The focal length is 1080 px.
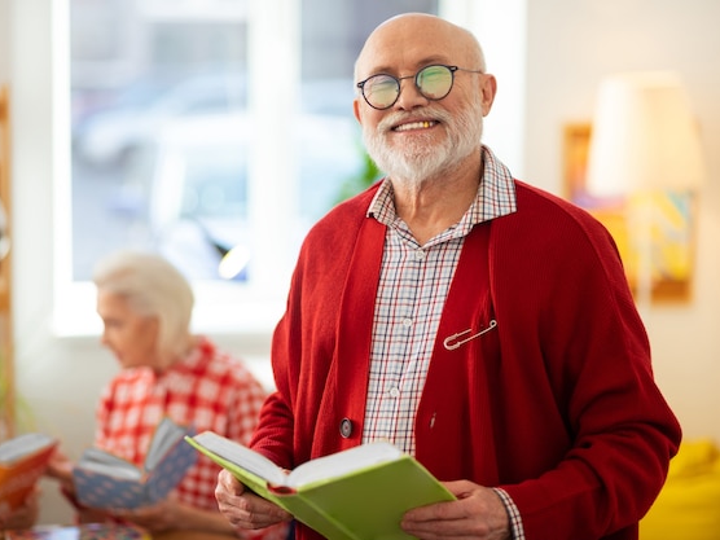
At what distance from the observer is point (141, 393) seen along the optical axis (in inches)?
104

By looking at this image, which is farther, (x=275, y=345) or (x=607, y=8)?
(x=607, y=8)

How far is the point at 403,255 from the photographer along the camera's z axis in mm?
1629

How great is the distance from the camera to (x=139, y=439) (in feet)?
8.55

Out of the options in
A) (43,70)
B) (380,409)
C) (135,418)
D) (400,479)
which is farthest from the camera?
(43,70)

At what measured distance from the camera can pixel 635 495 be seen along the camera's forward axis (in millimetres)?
1446

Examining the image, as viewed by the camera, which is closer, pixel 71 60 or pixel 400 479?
pixel 400 479

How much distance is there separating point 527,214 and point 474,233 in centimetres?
8

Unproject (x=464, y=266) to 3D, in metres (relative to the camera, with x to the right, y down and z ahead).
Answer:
(0.15, -0.01, 1.56)

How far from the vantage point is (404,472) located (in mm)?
1265

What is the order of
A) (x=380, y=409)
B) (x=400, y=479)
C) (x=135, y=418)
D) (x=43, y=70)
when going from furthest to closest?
1. (x=43, y=70)
2. (x=135, y=418)
3. (x=380, y=409)
4. (x=400, y=479)

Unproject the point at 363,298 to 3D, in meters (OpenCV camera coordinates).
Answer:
(0.00, 0.04, 1.61)

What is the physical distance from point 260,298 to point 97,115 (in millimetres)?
859

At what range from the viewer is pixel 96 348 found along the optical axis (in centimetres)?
341

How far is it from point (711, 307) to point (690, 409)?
34cm

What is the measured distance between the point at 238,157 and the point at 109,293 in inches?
52.4

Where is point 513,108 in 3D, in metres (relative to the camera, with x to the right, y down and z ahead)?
(0.50, -0.53, 3.50)

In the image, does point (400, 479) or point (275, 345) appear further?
point (275, 345)

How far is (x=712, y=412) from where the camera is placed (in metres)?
3.54

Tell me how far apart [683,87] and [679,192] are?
0.33m

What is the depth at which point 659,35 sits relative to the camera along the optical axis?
3450 mm

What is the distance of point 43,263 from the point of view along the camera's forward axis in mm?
3390

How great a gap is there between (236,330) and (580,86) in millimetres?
1376
